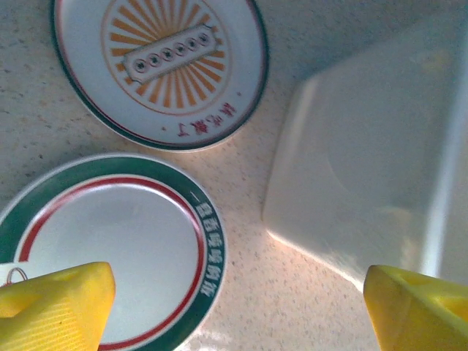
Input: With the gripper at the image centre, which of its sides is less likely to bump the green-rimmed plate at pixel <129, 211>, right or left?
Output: right
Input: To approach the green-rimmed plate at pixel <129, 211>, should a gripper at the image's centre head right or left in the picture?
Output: left
